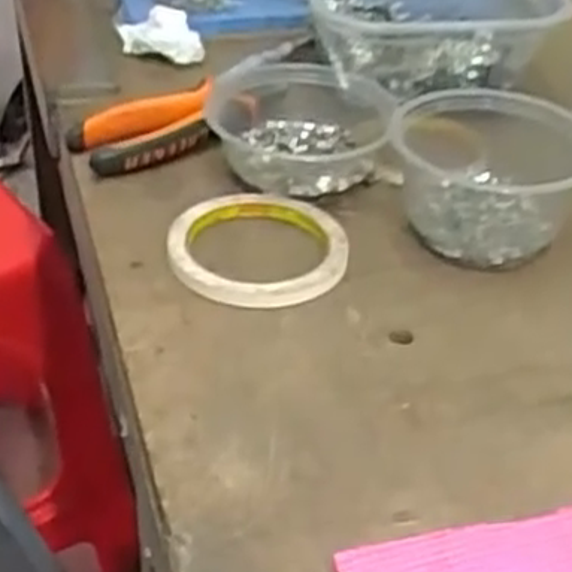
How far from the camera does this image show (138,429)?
1.514ft

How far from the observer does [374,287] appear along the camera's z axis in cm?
56.2

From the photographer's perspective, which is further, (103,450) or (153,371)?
(103,450)

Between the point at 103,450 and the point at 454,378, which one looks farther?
the point at 103,450

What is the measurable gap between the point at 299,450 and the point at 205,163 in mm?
240

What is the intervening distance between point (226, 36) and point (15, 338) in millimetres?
372

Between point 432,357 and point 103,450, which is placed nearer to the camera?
point 432,357

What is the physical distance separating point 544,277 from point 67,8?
1.517 feet

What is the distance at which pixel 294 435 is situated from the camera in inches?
18.29

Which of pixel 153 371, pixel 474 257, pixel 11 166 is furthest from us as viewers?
pixel 11 166

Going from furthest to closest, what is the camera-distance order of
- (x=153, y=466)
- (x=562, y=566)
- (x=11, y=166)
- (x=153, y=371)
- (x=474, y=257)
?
(x=11, y=166), (x=474, y=257), (x=153, y=371), (x=153, y=466), (x=562, y=566)

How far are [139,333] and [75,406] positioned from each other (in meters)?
0.787

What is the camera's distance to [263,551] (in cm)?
41.8

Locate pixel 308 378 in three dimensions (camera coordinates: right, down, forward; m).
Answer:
(0.011, 0.045, 0.498)

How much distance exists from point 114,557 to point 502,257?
1.032 m

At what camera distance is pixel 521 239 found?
58.0 cm

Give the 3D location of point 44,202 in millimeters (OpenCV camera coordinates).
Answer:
(-263, -90, 1147)

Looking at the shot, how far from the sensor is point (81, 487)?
1357mm

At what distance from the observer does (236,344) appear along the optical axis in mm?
516

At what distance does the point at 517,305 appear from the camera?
55.9 cm

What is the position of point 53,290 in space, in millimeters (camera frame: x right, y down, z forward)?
(-223, 5, 1005)

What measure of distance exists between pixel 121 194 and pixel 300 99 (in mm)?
140

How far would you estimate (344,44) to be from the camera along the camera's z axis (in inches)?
27.58
